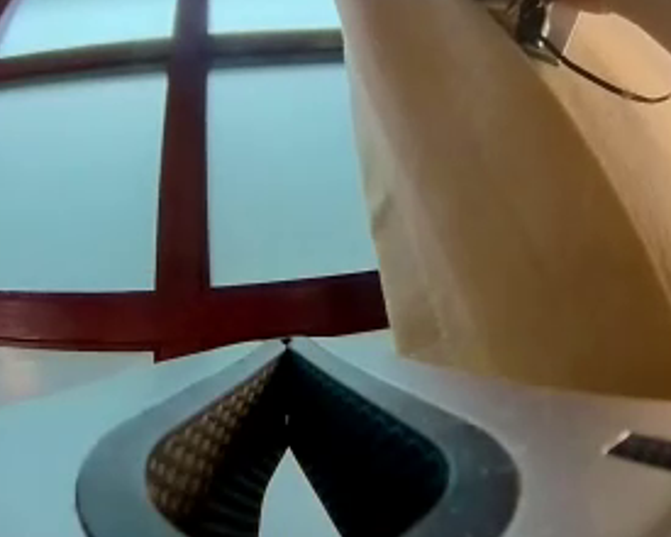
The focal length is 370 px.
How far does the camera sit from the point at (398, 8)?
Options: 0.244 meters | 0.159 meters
0.159 meters
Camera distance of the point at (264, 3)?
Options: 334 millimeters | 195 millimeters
334 millimeters
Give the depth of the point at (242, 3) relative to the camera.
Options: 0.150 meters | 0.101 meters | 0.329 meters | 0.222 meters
0.329 meters
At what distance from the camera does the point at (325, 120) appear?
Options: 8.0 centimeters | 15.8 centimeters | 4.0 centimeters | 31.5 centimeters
31.5 centimeters
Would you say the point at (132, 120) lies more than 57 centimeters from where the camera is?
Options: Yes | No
No
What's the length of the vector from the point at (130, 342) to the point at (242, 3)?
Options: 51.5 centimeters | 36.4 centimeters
36.4 centimeters
